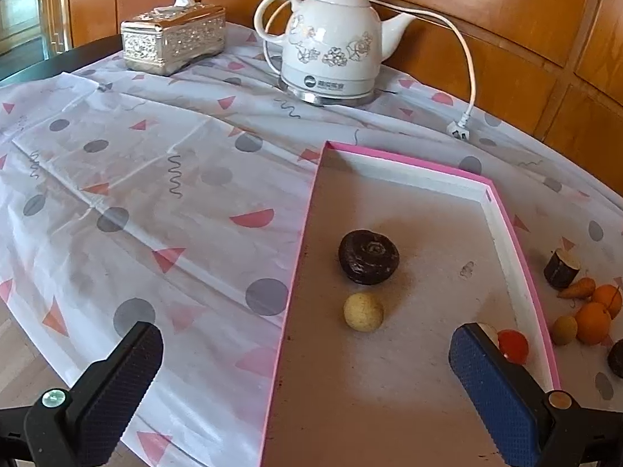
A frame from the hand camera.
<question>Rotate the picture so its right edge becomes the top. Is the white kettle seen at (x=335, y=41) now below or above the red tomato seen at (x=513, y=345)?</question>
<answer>Below</answer>
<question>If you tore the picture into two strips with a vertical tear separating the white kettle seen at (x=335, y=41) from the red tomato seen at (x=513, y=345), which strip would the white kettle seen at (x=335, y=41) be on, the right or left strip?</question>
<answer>Left</answer>
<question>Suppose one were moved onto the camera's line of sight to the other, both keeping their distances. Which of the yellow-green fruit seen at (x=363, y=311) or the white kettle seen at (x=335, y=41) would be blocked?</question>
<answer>The white kettle</answer>
